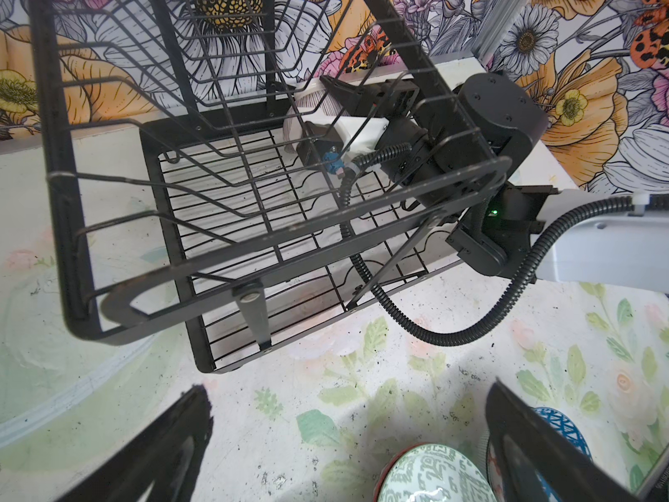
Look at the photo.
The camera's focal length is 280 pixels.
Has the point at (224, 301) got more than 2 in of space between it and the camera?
Yep

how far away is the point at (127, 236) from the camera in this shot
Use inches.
14

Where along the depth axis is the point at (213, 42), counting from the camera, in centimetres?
40

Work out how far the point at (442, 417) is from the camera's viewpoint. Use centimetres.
34

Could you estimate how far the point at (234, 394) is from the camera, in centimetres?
32

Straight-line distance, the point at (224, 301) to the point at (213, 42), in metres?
0.43

